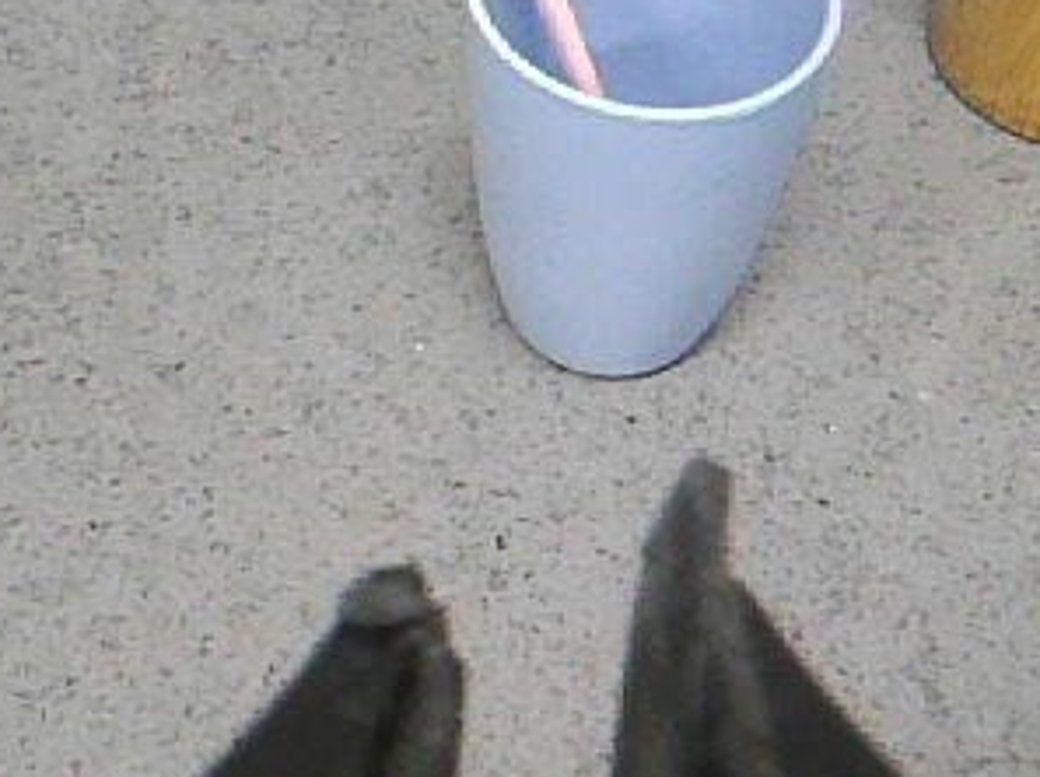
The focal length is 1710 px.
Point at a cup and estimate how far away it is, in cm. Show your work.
Location: (625, 201)
Opposite edges: (476, 128), (815, 108)
Apparent size = √((815 - 476)² + (128 - 108)²) = 340 px
Real size ≈ 7.1 cm
Depth = focal length · real size / apparent size = 1710 · 7.1 / 340 = 35.7 cm
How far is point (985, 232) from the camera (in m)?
0.46
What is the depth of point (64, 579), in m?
0.38
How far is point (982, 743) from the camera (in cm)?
36.9
